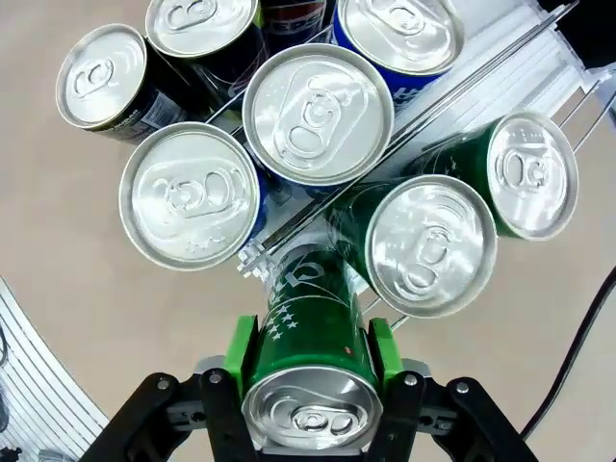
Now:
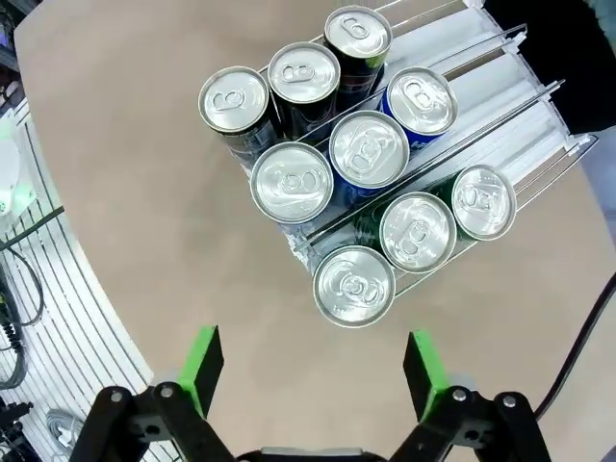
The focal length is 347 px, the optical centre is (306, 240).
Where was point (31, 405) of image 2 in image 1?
[19, 450]
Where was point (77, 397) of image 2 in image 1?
[62, 437]
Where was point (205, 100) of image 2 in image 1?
[67, 88]
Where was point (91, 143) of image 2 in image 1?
[1, 166]
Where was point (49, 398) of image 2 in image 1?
[36, 440]
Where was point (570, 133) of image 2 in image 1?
[585, 68]
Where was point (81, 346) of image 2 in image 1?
[52, 385]
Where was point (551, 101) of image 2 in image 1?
[557, 30]
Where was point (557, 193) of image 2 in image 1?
[580, 145]
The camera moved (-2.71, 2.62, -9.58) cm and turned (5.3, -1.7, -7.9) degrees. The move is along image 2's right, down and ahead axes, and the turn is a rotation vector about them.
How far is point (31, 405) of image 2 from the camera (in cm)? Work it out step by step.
In image 1: (19, 450)
Lens distortion: too large to triangulate
Depth by eye ≈ 45.3 cm
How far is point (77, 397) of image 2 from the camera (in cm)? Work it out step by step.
In image 1: (62, 437)
Lens distortion: too large to triangulate
Depth by eye ≈ 50.0 cm
